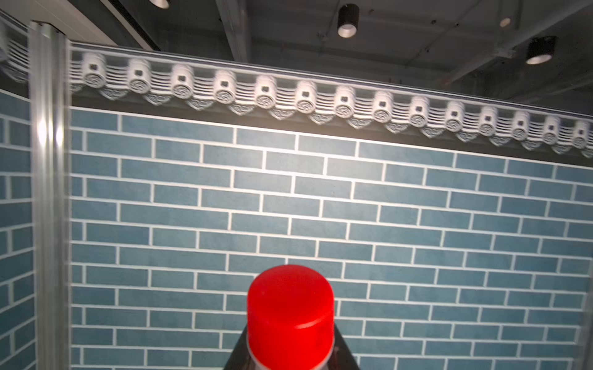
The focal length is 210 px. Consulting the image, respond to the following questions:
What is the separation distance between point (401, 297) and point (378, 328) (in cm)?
8.5

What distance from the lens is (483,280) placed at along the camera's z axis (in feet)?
1.586

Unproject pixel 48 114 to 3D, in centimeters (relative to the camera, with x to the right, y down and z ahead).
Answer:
(-41.4, -14.4, 35.9)

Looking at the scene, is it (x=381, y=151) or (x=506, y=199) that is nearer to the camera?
(x=381, y=151)

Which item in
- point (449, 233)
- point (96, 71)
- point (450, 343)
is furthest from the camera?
point (450, 343)

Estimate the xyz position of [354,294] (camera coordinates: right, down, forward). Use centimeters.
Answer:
(14.6, 19.2, 46.2)

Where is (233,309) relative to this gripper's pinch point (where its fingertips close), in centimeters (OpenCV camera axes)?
(-11.9, 16.5, 35.3)

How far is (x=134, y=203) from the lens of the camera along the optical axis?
0.413m

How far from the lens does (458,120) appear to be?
433 millimetres

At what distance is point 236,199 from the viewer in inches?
16.67

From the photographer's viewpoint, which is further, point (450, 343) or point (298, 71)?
point (450, 343)

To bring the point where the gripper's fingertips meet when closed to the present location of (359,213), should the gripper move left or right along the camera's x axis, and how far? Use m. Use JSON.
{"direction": "right", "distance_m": 0.152}

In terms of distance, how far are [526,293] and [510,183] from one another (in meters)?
0.259

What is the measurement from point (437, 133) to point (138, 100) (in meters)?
0.601

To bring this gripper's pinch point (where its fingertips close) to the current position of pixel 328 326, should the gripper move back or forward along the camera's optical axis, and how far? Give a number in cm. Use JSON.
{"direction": "back", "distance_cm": 2.8}

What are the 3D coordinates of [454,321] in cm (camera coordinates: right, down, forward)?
(39.3, 26.1, 48.9)

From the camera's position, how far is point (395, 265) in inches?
18.16

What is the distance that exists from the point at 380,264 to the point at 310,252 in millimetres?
161

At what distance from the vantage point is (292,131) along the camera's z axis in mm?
417

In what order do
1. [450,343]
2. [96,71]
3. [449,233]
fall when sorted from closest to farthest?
1. [96,71]
2. [449,233]
3. [450,343]

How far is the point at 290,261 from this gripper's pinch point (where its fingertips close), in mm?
356

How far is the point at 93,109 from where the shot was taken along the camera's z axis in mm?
393

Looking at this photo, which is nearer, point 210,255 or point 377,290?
point 210,255

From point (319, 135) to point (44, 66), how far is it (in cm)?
48.0

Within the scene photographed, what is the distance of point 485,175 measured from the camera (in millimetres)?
455

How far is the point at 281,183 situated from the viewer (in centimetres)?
42.6

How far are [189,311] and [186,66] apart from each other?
0.456 m
